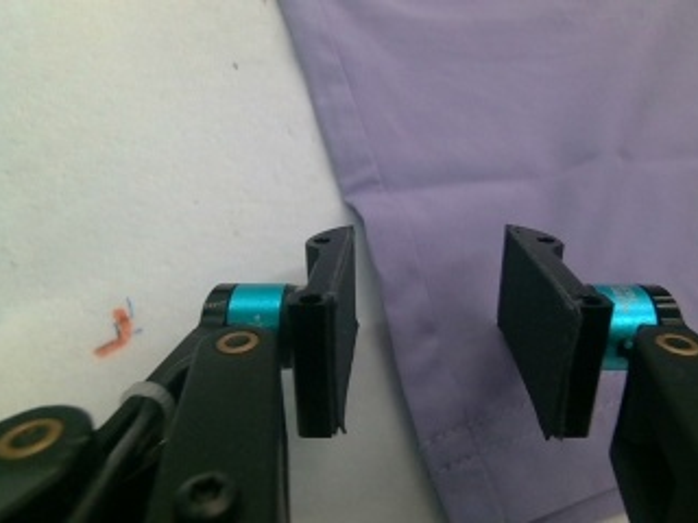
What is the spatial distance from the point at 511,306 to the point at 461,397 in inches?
0.96

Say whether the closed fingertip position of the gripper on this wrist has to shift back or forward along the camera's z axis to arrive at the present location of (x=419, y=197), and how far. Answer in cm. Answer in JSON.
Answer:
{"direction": "forward", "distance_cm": 2.3}

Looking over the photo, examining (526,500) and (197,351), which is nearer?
(197,351)

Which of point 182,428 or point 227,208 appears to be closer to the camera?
point 182,428

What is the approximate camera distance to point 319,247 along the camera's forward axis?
9.3 cm

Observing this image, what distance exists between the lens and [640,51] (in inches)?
6.98

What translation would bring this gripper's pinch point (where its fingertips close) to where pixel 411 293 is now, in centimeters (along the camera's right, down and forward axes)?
(-0.3, 0.1, 0.8)

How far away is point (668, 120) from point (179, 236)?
0.543ft

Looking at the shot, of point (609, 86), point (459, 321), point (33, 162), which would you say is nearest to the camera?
point (459, 321)

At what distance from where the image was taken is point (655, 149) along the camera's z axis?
0.494ft

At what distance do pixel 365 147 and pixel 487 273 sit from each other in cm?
5.4

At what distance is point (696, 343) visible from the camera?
0.210ft

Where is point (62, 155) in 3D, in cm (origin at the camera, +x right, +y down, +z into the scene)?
(-7.9, -2.9, 13.8)

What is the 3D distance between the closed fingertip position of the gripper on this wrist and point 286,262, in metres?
0.04

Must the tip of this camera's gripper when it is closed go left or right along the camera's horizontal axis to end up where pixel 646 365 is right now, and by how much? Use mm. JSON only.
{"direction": "right", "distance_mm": 23}

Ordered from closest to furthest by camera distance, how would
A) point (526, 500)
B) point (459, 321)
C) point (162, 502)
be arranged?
1. point (162, 502)
2. point (526, 500)
3. point (459, 321)

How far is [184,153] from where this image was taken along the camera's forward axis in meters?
0.14

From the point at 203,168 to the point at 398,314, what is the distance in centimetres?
6.9

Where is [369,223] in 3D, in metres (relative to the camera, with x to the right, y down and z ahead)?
(0.006, -0.010, 0.130)

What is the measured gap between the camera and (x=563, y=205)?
0.14 meters

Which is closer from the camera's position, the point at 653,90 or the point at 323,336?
the point at 323,336

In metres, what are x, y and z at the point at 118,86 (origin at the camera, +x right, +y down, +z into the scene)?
(-0.071, -0.055, 0.153)

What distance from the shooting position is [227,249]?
0.12 metres

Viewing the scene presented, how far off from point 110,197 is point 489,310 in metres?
0.10

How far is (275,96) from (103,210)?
2.43 inches

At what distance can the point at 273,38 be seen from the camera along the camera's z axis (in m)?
0.17

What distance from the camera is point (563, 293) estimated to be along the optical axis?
7.5 centimetres
